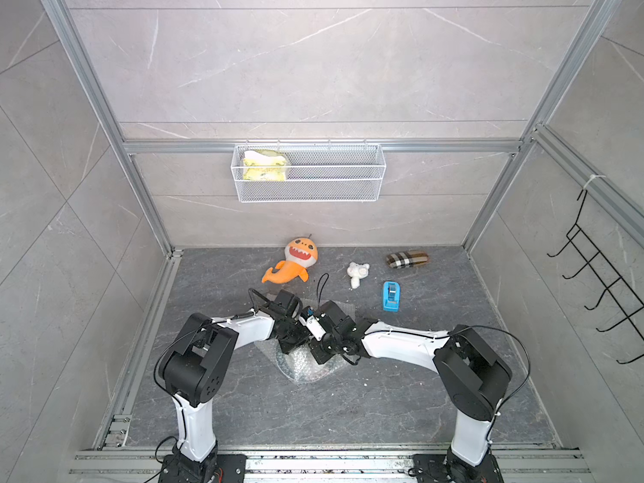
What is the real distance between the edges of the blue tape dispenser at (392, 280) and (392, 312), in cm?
10.9
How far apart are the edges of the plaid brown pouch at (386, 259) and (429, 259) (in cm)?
16.1
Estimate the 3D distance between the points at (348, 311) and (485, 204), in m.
0.619
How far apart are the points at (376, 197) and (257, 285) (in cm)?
49.9
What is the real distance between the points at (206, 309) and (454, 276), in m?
0.893
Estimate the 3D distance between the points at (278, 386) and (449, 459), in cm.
44.5
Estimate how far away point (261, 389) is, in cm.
88.5
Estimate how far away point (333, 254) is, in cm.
120.8
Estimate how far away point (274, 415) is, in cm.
83.6
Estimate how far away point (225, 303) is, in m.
1.062
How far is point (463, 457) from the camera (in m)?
0.632
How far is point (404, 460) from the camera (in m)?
0.771
